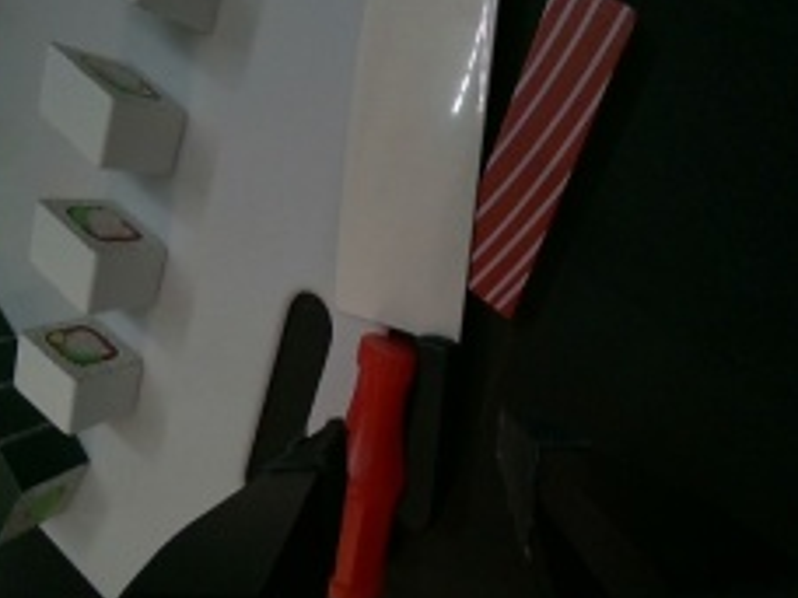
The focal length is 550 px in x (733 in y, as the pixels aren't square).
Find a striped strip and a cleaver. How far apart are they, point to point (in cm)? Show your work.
Striped strip: at (551, 145), depth ≈ 16.3 cm
Cleaver: at (397, 347), depth ≈ 18.8 cm
Gap across the image ≈ 6.4 cm
Depth gap = 18.8 - 16.3 = 2.5 cm
Distance = √(gap across the image² + depth gap²) = √(6.4² + 2.5²) = 6.9 cm
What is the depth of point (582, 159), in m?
0.169
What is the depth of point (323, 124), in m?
0.199
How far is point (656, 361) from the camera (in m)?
0.168
